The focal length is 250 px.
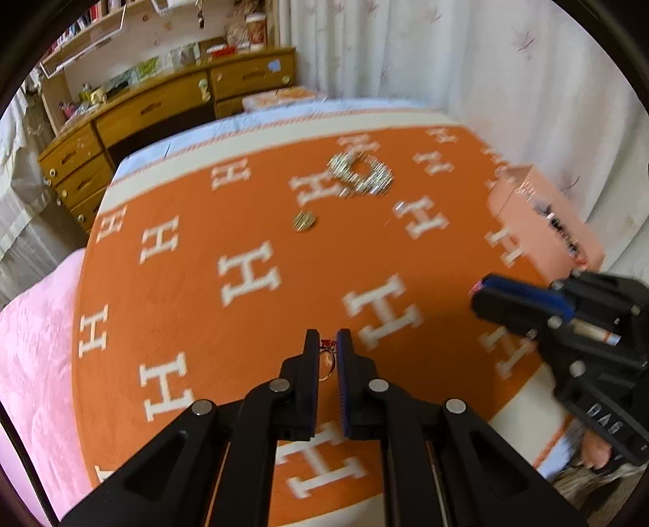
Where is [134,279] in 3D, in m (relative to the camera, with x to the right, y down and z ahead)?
(-0.180, 0.005, 0.188)

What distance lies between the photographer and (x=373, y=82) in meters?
0.55

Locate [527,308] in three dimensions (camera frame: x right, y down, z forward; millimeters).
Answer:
(96, 16, 88)

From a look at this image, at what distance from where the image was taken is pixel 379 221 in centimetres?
22.7

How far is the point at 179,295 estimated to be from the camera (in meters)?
0.18

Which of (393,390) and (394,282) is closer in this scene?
(393,390)

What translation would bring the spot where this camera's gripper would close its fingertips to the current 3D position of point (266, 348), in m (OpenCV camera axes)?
(-0.039, 0.016, 0.033)

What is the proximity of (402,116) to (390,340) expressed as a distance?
41.4 centimetres

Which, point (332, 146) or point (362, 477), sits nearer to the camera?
point (362, 477)

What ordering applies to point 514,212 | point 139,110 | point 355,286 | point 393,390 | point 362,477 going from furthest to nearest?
point 139,110, point 514,212, point 355,286, point 362,477, point 393,390

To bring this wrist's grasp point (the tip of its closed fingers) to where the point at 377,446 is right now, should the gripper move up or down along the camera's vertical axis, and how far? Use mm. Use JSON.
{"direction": "down", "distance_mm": 75}

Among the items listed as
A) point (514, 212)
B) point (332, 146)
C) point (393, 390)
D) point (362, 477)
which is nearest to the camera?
point (393, 390)

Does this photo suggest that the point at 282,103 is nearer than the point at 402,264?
No

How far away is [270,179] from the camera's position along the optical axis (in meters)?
0.26

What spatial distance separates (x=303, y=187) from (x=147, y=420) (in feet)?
0.86

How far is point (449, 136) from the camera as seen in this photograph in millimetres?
350

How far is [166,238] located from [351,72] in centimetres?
72.4

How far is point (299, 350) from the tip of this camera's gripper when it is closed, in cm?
4.1

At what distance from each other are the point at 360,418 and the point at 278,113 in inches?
18.09

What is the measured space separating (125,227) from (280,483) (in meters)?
0.30

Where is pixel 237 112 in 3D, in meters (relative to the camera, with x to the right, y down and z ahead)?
(-0.347, -0.655, 0.805)

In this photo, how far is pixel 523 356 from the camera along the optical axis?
0.15 m

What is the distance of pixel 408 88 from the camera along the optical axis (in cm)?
46.9

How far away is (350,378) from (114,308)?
0.22m

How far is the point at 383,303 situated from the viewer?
18.3 cm

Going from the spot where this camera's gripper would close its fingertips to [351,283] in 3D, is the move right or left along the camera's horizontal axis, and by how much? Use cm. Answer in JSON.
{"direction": "right", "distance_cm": 2.2}

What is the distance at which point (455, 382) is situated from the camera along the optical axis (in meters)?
0.15
